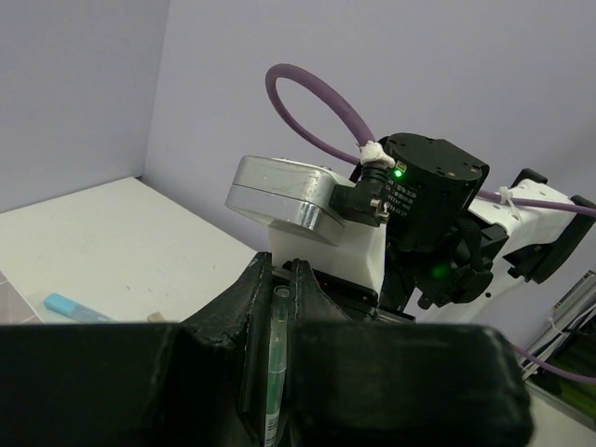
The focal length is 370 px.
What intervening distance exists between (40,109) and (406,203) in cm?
71.5

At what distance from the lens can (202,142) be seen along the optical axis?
866mm

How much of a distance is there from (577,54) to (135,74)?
0.813 m

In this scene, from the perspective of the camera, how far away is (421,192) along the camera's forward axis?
0.195m

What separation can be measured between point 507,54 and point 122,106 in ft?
2.485

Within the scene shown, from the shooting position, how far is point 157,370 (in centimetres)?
3.4

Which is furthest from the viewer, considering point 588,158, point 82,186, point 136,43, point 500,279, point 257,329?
point 82,186

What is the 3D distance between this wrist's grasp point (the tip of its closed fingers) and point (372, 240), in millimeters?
40

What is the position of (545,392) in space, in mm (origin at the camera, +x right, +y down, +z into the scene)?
(544, 365, 796)

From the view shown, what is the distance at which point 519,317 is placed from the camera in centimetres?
72.7

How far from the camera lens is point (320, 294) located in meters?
0.101

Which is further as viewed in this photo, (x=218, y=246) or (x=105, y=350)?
(x=218, y=246)

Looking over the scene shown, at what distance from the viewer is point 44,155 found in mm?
702

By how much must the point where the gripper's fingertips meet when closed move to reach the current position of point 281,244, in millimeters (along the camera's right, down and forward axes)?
(-2, -8, 22)

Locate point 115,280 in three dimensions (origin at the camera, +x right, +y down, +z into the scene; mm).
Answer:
(-322, 95, 643)

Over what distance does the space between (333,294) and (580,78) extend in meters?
0.608

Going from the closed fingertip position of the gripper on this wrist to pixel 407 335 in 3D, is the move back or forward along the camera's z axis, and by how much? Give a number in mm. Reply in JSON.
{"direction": "back", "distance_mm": 116}

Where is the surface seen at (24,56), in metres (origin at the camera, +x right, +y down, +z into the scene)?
(-0.440, -0.274, 0.582)

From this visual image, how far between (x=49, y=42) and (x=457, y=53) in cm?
67.8

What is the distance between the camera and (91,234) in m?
0.718

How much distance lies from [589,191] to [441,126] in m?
0.256

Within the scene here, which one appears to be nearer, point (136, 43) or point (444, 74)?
point (444, 74)

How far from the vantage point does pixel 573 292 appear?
26.19 inches

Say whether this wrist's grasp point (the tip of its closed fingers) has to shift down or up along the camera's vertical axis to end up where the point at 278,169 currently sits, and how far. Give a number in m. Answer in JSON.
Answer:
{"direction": "up", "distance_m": 0.039}

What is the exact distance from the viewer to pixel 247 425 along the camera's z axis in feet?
0.242

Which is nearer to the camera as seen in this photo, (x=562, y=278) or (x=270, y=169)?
(x=270, y=169)

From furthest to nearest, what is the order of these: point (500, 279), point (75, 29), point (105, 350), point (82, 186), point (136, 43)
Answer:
point (82, 186), point (136, 43), point (75, 29), point (500, 279), point (105, 350)
